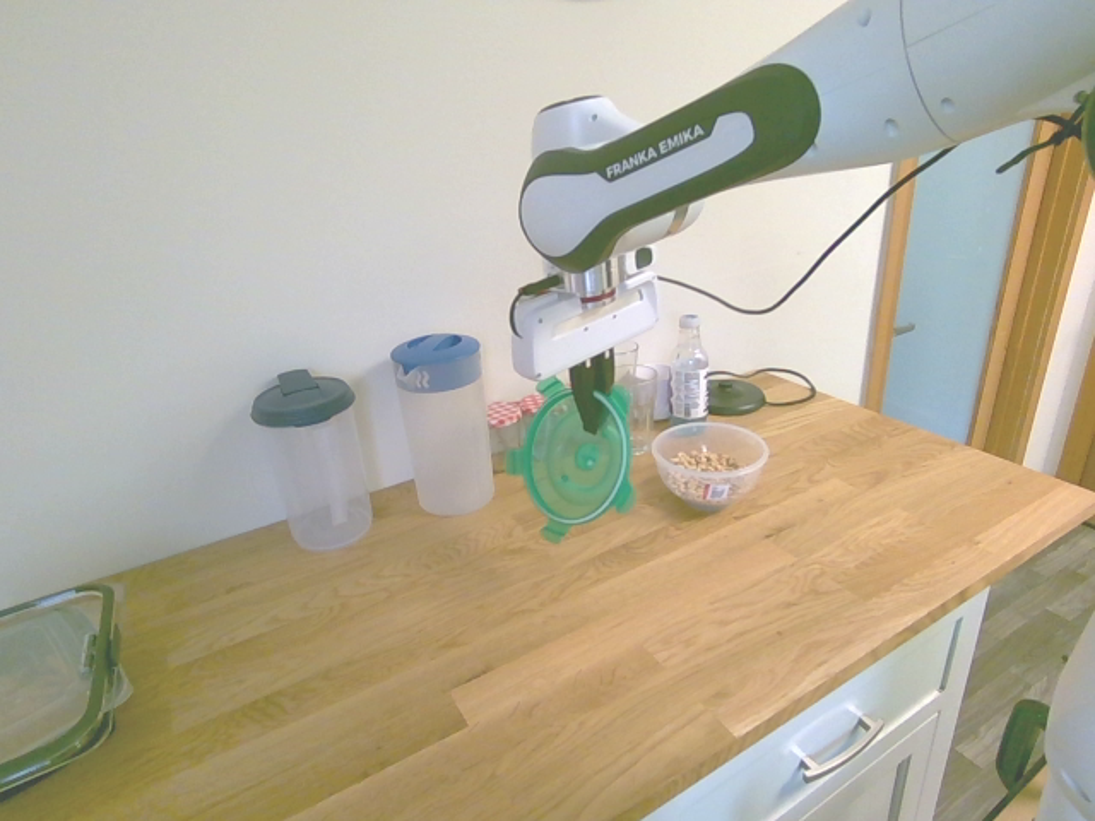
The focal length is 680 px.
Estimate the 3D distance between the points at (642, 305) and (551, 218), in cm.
25.8
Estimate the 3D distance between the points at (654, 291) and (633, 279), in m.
0.05
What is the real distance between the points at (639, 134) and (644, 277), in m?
0.28
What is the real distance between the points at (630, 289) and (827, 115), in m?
0.35
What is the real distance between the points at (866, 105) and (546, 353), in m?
0.37
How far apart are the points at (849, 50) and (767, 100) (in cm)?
5.1
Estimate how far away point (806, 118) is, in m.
0.42
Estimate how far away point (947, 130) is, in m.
0.40
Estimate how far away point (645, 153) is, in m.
0.48
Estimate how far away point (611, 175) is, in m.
0.50
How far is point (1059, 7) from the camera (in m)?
0.33
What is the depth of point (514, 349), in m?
0.70
